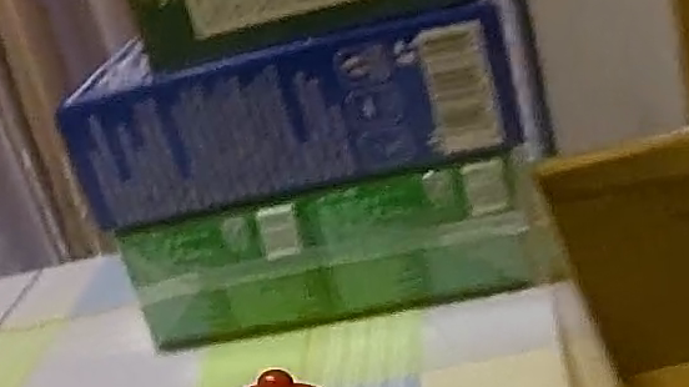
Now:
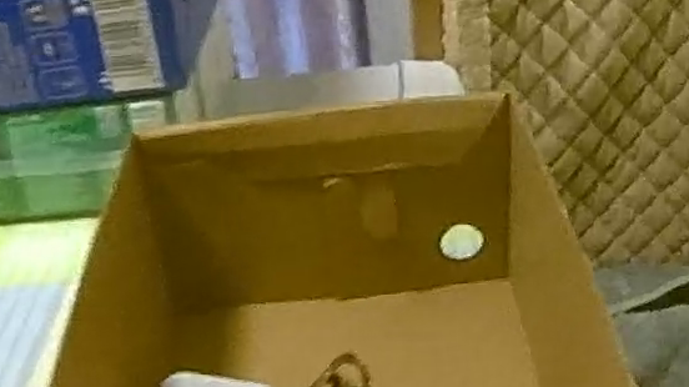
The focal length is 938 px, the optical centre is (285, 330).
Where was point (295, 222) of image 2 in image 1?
out of view
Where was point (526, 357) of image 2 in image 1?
out of view
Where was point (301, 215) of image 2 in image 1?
out of view
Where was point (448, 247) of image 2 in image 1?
out of view
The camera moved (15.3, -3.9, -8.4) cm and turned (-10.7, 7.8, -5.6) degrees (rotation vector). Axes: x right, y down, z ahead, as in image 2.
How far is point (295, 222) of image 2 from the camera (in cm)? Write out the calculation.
In image 1: out of view, so can't triangulate
Estimated depth ≈ 53.6 cm
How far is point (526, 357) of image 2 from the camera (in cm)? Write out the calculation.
In image 1: out of view, so can't triangulate
Estimated depth ≈ 51.4 cm
